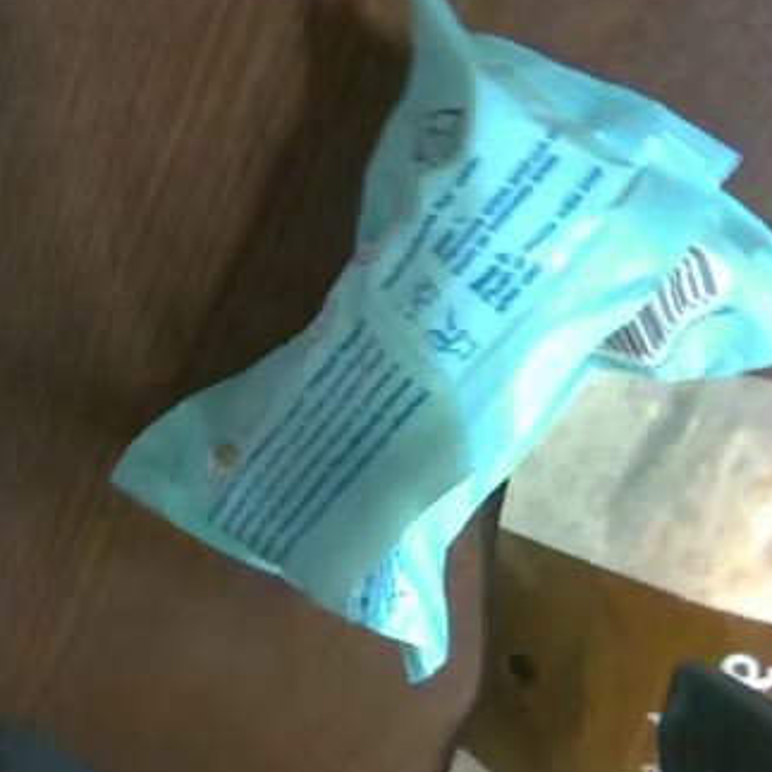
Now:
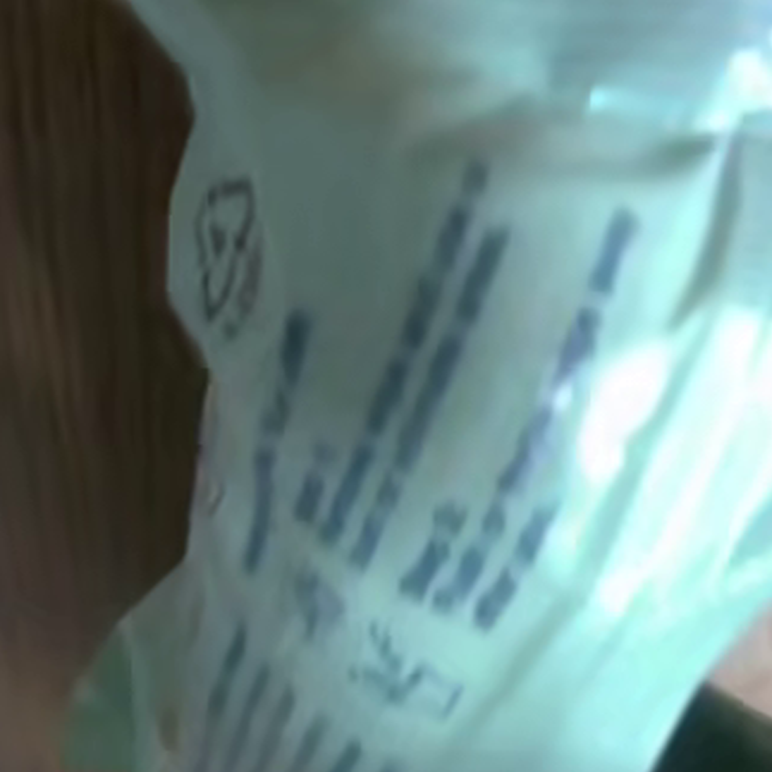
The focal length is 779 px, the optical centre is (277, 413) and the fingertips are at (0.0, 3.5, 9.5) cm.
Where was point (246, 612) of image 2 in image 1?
[369, 313]
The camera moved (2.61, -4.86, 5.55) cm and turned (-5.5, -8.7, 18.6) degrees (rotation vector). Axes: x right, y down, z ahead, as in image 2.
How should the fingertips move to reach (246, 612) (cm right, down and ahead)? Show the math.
Same point in image 1: (369, 313)
Lens distortion: small
With the camera's turn undone = (369, 313) rotated by (5.5, 8.7, -18.6) degrees = (442, 188)
Parallax in y = 188 − 612 = -424 px
Pixels from centre = 188 − 413 = -225 px
Depth = (focal length × move down − pixels from centre × move ahead) / parallax = (779 × (-4.86) − (-225) × 5.55) / (-424) = (-3785.94 − (-1248.75)) / (-424) = -2537.19 / (-424) = 6.0 cm
Right of the camera = (x − centre x) × depth / focal length = (246 − 277) × 6.0 / 779 = -0.2 cm
Down from the camera = (y − centre y) × depth / focal length = (612 − 413) × 6.0 / 779 = 1.5 cm
Offset = (right, down, depth) − fingertips = (-0.2, 1.5, 6.0) − (0.0, 3.5, 9.5) = (-0.2, -2.0, -3.5) cm
Between the fingers? no
